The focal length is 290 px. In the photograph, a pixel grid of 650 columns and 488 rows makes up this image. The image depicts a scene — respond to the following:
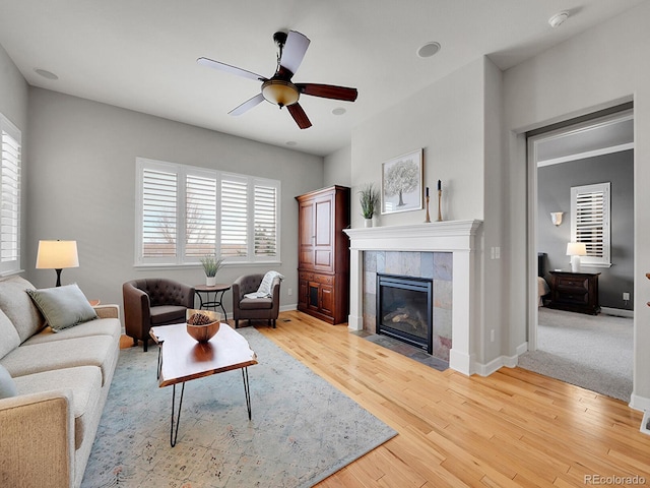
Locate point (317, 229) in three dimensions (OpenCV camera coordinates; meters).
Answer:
(-0.14, -0.26, 5.10)

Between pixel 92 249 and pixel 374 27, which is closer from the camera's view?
pixel 374 27

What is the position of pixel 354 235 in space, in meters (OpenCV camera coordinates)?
(0.45, -0.13, 4.33)

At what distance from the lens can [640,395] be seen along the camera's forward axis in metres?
2.21

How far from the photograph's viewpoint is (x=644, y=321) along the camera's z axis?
2.20 meters

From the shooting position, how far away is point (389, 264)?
3.88m

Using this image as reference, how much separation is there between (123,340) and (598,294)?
7.91m

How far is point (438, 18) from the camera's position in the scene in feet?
7.91

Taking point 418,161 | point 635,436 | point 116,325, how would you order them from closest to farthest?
point 635,436 < point 116,325 < point 418,161

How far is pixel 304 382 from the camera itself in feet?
8.70

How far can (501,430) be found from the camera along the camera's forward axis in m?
1.99

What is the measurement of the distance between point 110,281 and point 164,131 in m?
2.34

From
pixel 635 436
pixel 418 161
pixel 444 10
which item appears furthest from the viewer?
pixel 418 161

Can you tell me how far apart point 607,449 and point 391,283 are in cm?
239

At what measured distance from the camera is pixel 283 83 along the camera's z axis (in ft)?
7.77

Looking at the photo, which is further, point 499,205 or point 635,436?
point 499,205

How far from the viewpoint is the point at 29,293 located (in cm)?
252

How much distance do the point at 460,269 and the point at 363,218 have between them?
1.78 metres

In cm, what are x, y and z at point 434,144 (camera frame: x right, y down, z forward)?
(127, -115, 334)

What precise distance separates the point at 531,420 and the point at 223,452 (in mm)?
2161

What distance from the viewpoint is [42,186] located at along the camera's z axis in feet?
11.8

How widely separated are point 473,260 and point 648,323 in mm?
1278

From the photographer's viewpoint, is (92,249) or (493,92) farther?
(92,249)
